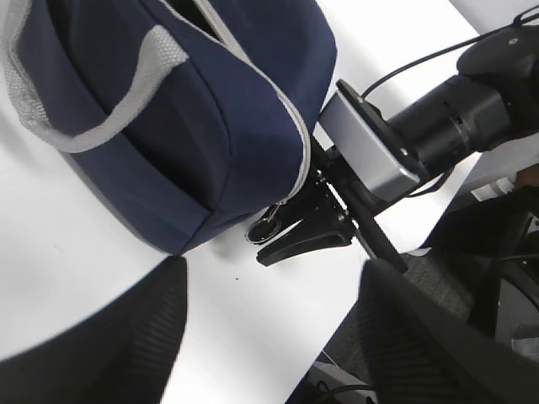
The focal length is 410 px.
Sideways and up-down adjustment to point the claw at the bag near (x=211, y=126)? Use millimeters.

left: 30 millimetres, up: 30 millimetres

How much reach is still needed along the approach axis to get level with the bag near (x=211, y=126)? Use millimeters.

89 millimetres

